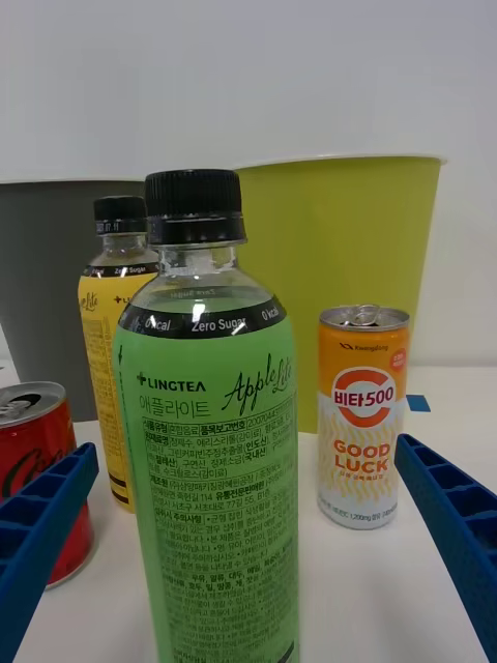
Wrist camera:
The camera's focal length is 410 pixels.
Hey, which is nearer the camera, the green-label bottle at column 206, row 378 or the short red can at column 33, row 427? The green-label bottle
Quick check: width of the orange can at column 362, row 365? 49 mm
What would a ruler say the orange can at column 362, row 365 is, lengthwise? 140 mm
what depth is the orange can at column 362, row 365 at 220 mm
Let me check the distance from the yellow-label bottle at column 103, row 293 to the short red can at column 33, row 427. 80 mm
